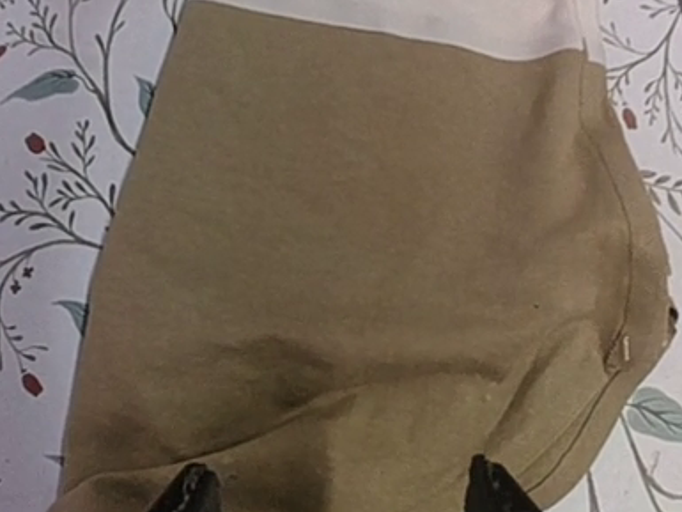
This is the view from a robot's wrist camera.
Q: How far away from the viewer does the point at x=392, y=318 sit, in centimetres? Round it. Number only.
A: 17
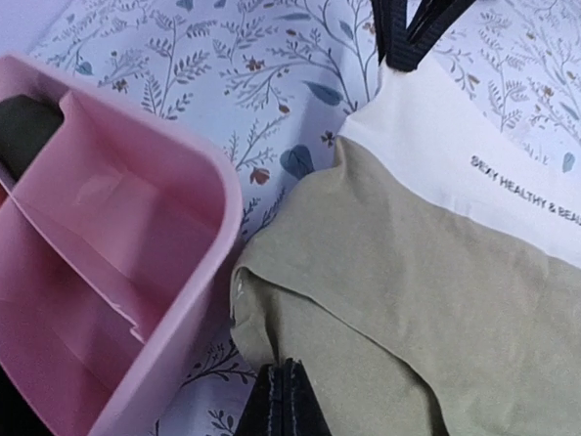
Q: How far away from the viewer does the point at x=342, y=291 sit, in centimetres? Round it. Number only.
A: 15
